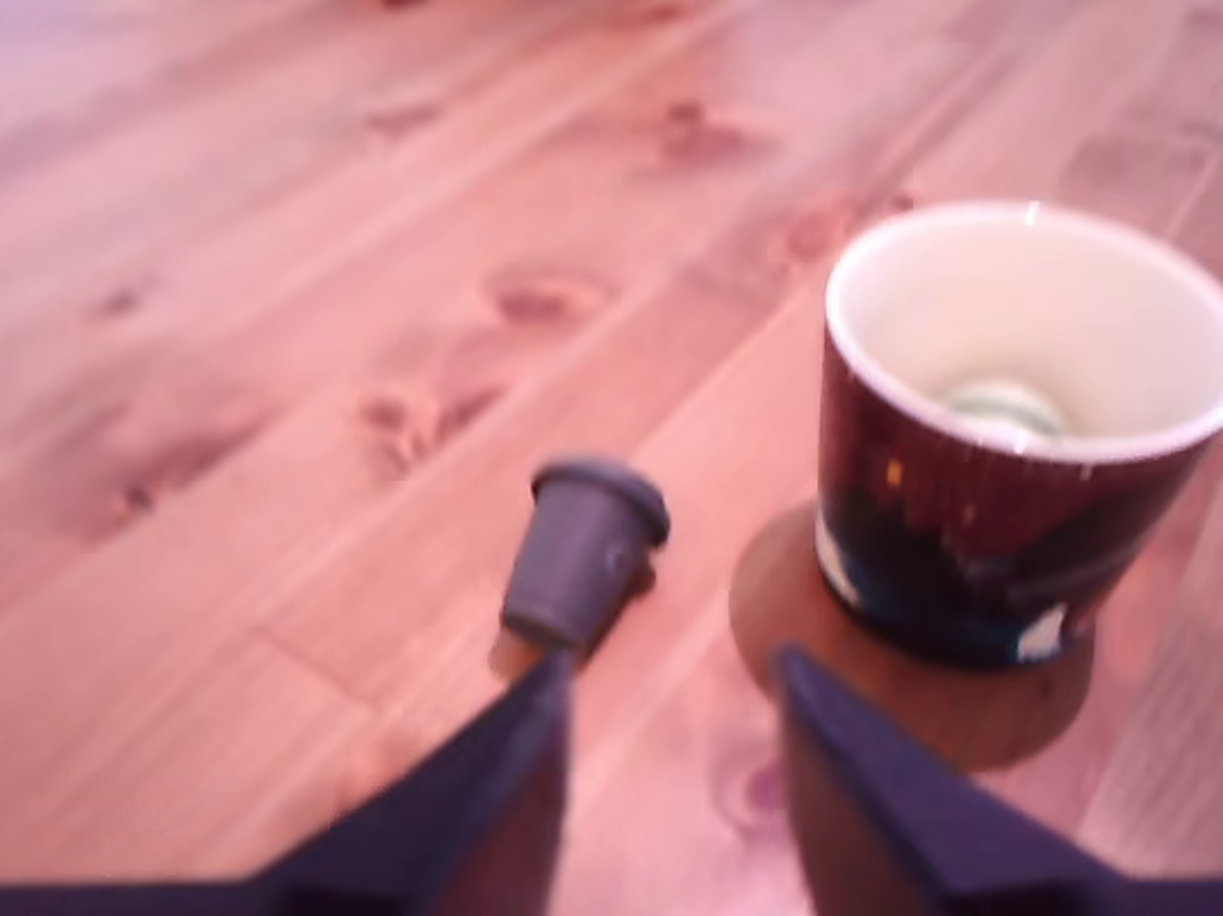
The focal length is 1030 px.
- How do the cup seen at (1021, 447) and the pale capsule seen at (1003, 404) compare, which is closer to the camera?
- The cup.
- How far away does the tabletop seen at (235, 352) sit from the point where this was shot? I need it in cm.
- Approx. 32.6 cm.
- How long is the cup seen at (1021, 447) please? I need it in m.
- Approx. 0.104 m.
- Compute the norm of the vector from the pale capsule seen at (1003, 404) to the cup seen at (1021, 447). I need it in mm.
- Approx. 72 mm.
